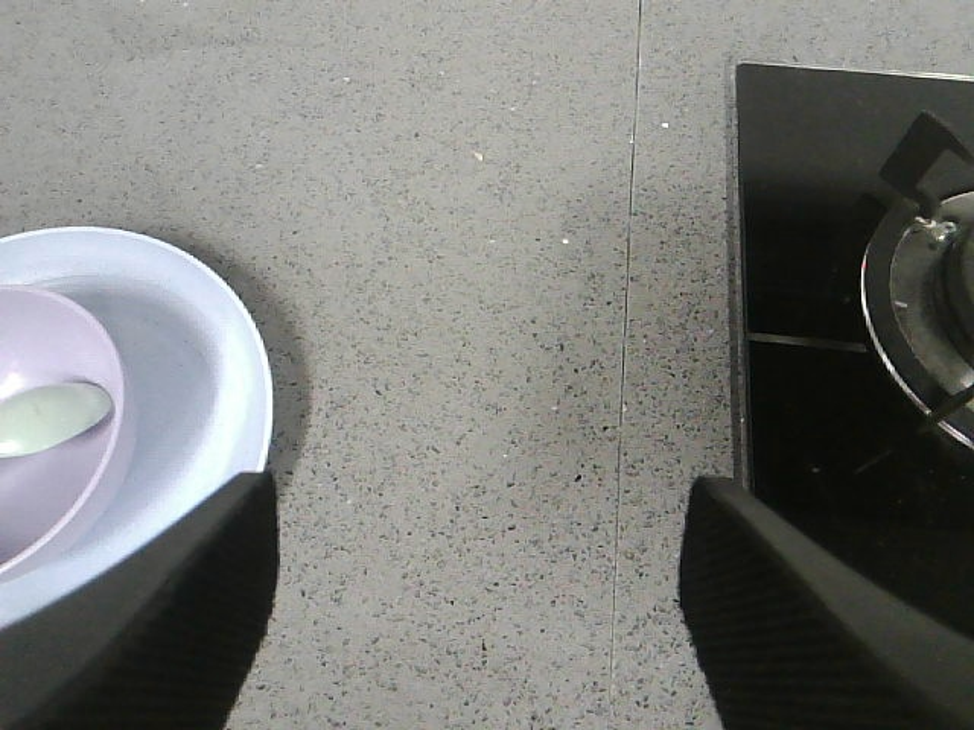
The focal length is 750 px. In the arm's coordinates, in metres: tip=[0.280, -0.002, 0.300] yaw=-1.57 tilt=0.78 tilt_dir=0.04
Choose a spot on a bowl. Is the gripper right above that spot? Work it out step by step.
Bowl: at (55, 490)
Spot straight below the gripper: (492, 617)
Gap right in the picture ≈ -0.201 m
Gap up in the picture ≈ 0.053 m
Picture right, in the arm's axes = (cos(yaw), sin(yaw)) = (cos(-1.57), sin(-1.57)) = (0.001, -1.000)
Picture up, in the arm's axes = (-sin(yaw), cos(yaw)) = (1.000, 0.001)
Move = gap right × picture right + gap up × picture up = -0.201 × (0.001, -1.000) + 0.053 × (1.000, 0.001) = (0.053, 0.201) m
Target = tip + move = (0.280, -0.002) + (0.053, 0.201) = (0.333, 0.199) m
Length of the move = √(0.053² + 0.201²) = 0.208 m
Lined up (within 0.02 m)? 0.208 ≥ 0.02, so no
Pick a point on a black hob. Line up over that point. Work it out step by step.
Black hob: at (880, 493)
Spot straight below the gripper: (492, 617)
Gap right in the picture ≈ 0.178 m
Gap up in the picture ≈ 0.057 m
Picture right, in the arm's axes = (cos(yaw), sin(yaw)) = (cos(-1.57), sin(-1.57)) = (0.001, -1.000)
Picture up, in the arm's axes = (-sin(yaw), cos(yaw)) = (1.000, 0.001)
Move = gap right × picture right + gap up × picture up = 0.178 × (0.001, -1.000) + 0.057 × (1.000, 0.001) = (0.057, -0.178) m
Target = tip + move = (0.280, -0.002) + (0.057, -0.178) = (0.337, -0.180) m
Length of the move = √(0.057² + (-0.178)²) = 0.187 m
Lined up to begin with (within 0.02 m)? 0.187 ≥ 0.02, so no
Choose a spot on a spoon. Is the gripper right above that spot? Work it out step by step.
Spoon: at (41, 417)
Spot straight below the gripper: (492, 617)
Gap right in the picture ≈ -0.201 m
Gap up in the picture ≈ 0.080 m
Picture right, in the arm's axes = (cos(yaw), sin(yaw)) = (cos(-1.57), sin(-1.57)) = (0.001, -1.000)
Picture up, in the arm's axes = (-sin(yaw), cos(yaw)) = (1.000, 0.001)
Move = gap right × picture right + gap up × picture up = -0.201 × (0.001, -1.000) + 0.080 × (1.000, 0.001) = (0.080, 0.201) m
Target = tip + move = (0.280, -0.002) + (0.080, 0.201) = (0.360, 0.199) m
Length of the move = √(0.080² + 0.201²) = 0.216 m
Lined up (within 0.02 m)? 0.216 ≥ 0.02, so no
